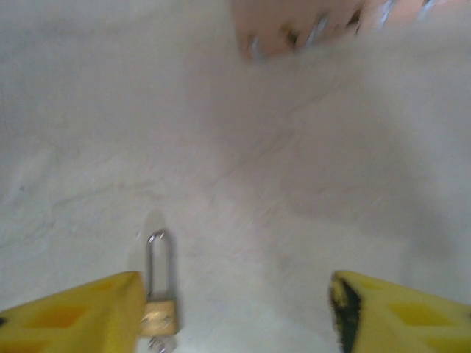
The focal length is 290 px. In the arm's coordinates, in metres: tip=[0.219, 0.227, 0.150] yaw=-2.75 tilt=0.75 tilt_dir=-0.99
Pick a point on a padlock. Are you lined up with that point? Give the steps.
Padlock: pixel (159, 321)
Spot straight below the gripper: (267, 269)
Offset right in the picture ≈ -0.085 m
Offset up in the picture ≈ -0.039 m
Picture right, in the arm's axes = (cos(yaw), sin(yaw)) = (cos(-2.75), sin(-2.75)) = (-0.924, -0.382)
Picture up, in the arm's axes = (-sin(yaw), cos(yaw)) = (0.382, -0.924)
Move = offset right * picture right + offset up * picture up = -0.085 * (-0.924, -0.382) + (-0.039) * (0.382, -0.924) = (0.064, 0.069) m
New position = tip + move = (0.219, 0.227) + (0.064, 0.069) = (0.283, 0.296) m
Distance to move = sqrt(0.064^2 + 0.069^2) = 0.094 m
Lined up (within 0.02 m)? 0.094 >= 0.02, so no
